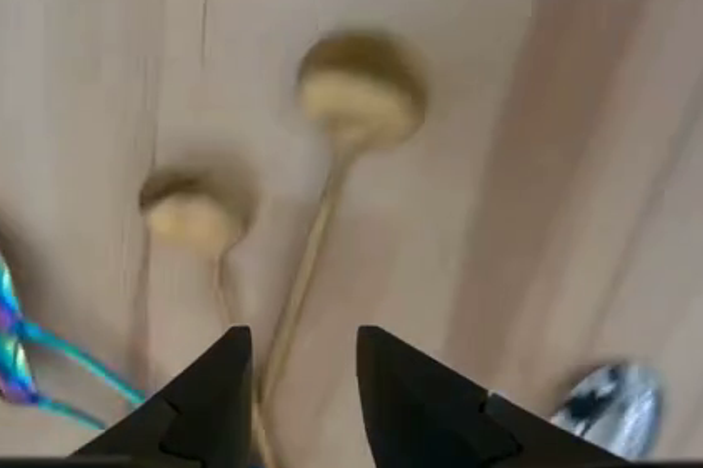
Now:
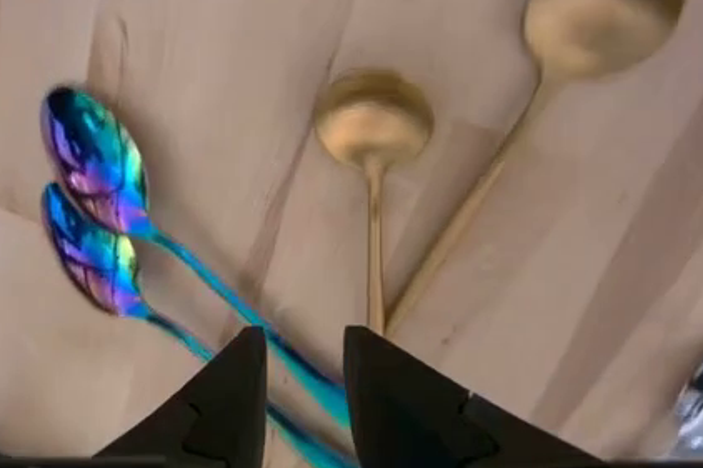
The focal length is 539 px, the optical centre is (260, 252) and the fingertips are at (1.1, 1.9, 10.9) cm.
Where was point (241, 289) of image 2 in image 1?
[127, 369]
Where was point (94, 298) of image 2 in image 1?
[3, 394]
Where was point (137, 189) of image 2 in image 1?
[13, 293]
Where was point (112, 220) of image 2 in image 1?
[0, 323]
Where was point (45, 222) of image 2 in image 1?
out of view
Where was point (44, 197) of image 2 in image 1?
out of view
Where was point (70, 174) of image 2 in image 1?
out of view
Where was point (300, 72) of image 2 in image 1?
[131, 163]
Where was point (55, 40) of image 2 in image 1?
out of view
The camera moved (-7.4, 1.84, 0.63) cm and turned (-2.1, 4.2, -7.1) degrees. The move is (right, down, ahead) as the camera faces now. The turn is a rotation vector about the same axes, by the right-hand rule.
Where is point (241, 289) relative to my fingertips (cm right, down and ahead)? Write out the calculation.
In image 1: (127, 369)
Lens distortion: small
Without the rotation = (127, 369) rotated by (2.1, -4.2, 7.1) degrees = (73, 331)
Disparity in x = 73 − 241 = -168 px
Pixels from centre = 73 − 260 = -187 px
Depth = (focal length × move right − pixels from centre × move ahead) ÷ disparity = (539 × (-7.4) − (-187) × 0.63) ÷ (-168) = (-3988.6 − (-117.81)) ÷ (-168) = -3870.79 ÷ (-168) = 23.0 cm
Right of the camera = (x − centre x) × depth ÷ focal length = (241 − 260) × 23.0 ÷ 539 = -0.8 cm
Down from the camera = (y − centre y) × depth ÷ focal length = (289 − 252) × 23.0 ÷ 539 = 1.6 cm
Offset = (right, down, depth) − fingertips = (-0.8, 1.6, 23.0) − (1.1, 1.9, 10.9) = (-1.9, -0.3, 12.1) cm
Between the fingers? no
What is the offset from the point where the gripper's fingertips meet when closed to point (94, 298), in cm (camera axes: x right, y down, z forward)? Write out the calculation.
In image 1: (3, 394)
Lens distortion: small
Without the rotation = (3, 394) rotated by (2.1, -4.2, 7.1) degrees = (-60, 342)
Disparity in x = -60 − 94 = -154 px
Pixels from centre = -60 − 260 = -320 px
Depth = (focal length × move right − pixels from centre × move ahead) ÷ disparity = (539 × (-7.4) − (-320) × 0.63) ÷ (-154) = (-3988.6 − (-201.6)) ÷ (-154) = -3787 ÷ (-154) = 24.6 cm
Right of the camera = (x − centre x) × depth ÷ focal length = (94 − 260) × 24.6 ÷ 539 = -7.6 cm
Down from the camera = (y − centre y) × depth ÷ focal length = (298 − 252) × 24.6 ÷ 539 = 2.1 cm
Offset = (right, down, depth) − fingertips = (-7.6, 2.1, 24.6) − (1.1, 1.9, 10.9) = (-8.7, 0.2, 13.7) cm
Between the fingers? no
